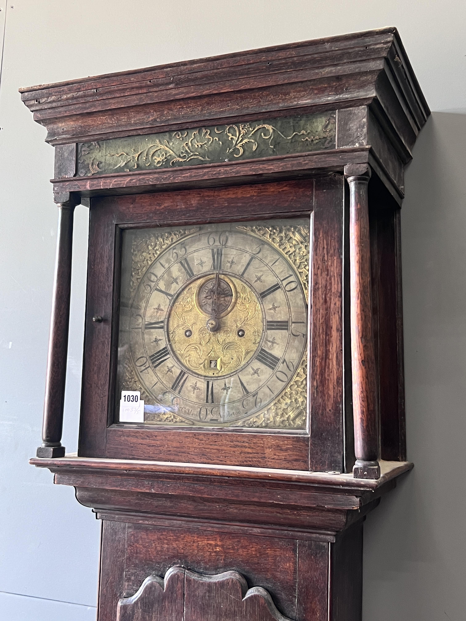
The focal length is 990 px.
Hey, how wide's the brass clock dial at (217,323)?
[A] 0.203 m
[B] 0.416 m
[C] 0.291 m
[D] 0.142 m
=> [C] 0.291 m
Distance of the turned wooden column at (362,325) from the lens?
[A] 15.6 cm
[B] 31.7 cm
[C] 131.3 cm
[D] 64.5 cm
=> [C] 131.3 cm
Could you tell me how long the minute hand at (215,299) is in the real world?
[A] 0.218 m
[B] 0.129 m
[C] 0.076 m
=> [B] 0.129 m
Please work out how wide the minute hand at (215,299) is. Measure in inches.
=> 0.4 in.
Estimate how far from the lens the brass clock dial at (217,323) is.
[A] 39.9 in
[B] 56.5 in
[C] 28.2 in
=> [B] 56.5 in
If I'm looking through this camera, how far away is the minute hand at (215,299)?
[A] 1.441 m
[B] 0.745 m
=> [A] 1.441 m
